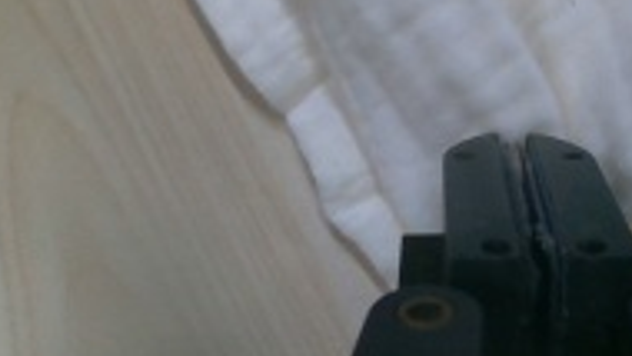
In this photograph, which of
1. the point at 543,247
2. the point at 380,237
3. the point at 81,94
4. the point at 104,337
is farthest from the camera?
the point at 81,94

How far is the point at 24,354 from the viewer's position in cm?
13.3

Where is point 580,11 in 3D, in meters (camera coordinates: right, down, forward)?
(0.040, -0.025, 0.104)

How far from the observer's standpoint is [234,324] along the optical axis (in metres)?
0.122

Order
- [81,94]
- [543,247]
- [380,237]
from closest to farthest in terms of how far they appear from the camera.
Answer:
1. [543,247]
2. [380,237]
3. [81,94]

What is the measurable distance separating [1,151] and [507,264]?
116 millimetres

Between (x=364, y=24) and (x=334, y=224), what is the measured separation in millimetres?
33

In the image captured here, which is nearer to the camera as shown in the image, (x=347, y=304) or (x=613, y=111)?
(x=613, y=111)

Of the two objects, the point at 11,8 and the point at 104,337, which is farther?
the point at 11,8

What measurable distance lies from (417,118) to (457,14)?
0.019 meters

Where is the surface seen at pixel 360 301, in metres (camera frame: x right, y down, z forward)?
(0.008, 0.019, 0.116)

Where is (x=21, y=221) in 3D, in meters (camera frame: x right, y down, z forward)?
(-0.053, 0.008, 0.146)

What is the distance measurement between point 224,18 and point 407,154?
0.191 feet

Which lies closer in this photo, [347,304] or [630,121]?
[630,121]

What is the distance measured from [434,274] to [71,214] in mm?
85

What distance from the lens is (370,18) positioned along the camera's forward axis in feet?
0.393

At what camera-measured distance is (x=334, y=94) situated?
0.392 ft

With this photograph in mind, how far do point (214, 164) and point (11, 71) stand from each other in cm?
5.6

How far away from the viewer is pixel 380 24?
0.118 meters

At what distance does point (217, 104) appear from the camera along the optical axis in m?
0.142

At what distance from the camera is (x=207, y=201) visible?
0.134 m

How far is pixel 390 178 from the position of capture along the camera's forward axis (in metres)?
0.104

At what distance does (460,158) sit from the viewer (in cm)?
9.3
